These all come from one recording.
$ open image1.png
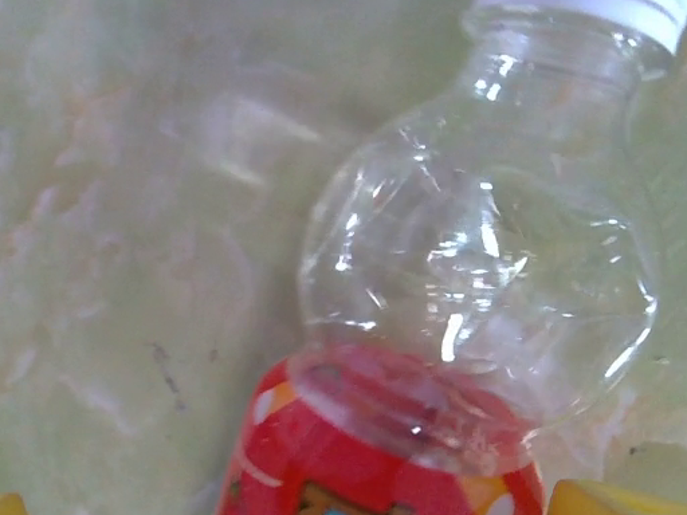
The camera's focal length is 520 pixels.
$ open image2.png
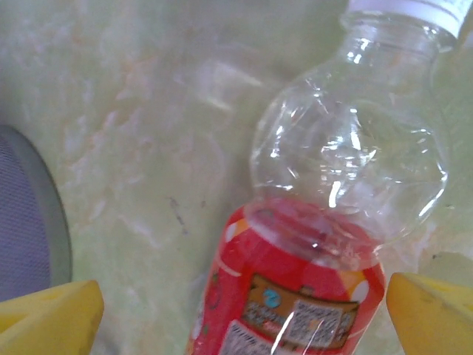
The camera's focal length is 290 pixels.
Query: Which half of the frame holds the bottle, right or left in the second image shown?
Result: Right
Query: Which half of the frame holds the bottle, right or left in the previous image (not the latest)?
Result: Right
